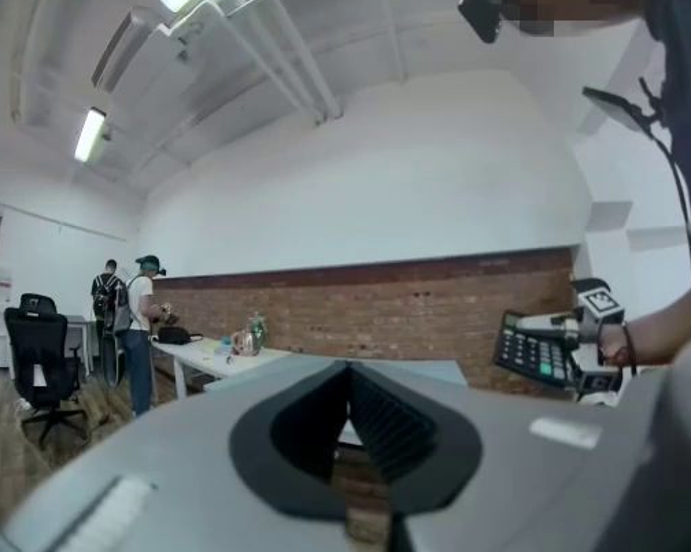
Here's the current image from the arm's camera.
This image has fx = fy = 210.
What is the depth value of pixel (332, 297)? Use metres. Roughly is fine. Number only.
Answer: 1.5
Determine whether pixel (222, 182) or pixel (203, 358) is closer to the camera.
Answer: pixel (203, 358)
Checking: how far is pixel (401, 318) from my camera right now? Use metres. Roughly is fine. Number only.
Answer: 1.4
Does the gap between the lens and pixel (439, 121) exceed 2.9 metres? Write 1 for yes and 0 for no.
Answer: 0
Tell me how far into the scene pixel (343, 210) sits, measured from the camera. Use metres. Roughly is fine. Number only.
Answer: 1.4
